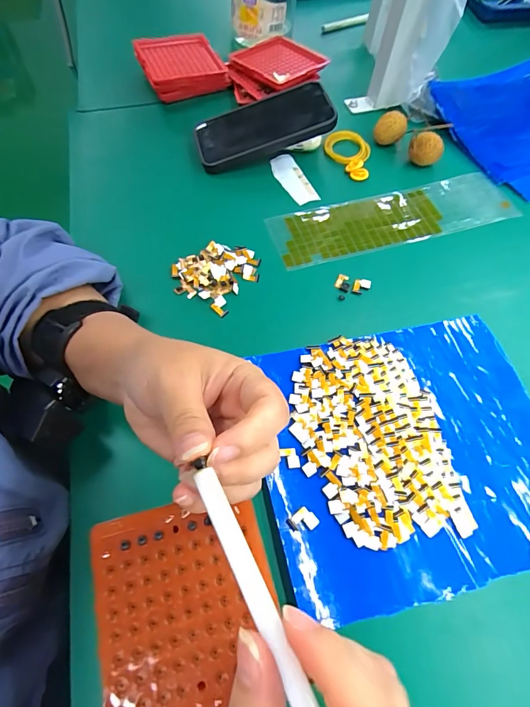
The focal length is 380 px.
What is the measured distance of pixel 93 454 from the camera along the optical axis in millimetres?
282

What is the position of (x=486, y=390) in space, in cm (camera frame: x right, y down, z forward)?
(18.5, 3.1, 33.0)

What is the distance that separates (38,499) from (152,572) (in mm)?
110

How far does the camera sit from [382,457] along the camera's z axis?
0.295 meters

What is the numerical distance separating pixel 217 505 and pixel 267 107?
0.465m

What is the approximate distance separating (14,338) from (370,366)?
0.902 ft

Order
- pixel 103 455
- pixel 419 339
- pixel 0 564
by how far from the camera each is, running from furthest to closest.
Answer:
pixel 419 339 > pixel 103 455 > pixel 0 564

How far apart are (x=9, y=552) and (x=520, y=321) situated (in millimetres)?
443

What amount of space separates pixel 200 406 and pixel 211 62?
1.613ft

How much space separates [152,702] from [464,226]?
18.41 inches

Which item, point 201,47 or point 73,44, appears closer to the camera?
point 201,47

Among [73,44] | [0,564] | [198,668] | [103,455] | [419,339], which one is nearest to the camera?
[198,668]

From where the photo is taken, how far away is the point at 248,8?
504 mm

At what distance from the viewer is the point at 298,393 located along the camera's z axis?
316 mm

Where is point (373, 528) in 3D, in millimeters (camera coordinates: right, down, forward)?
(75, 122, 273)

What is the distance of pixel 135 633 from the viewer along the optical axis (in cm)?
17.4

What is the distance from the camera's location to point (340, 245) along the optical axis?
1.275ft

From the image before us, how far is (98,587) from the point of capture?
0.180m

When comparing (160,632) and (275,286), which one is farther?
(275,286)

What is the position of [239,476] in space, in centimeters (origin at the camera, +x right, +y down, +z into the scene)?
(-1.1, 5.2, 16.2)

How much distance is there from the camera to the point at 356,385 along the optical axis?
32.2cm

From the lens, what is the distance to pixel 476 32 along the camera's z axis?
2.068 feet

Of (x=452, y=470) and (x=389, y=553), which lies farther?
(x=452, y=470)
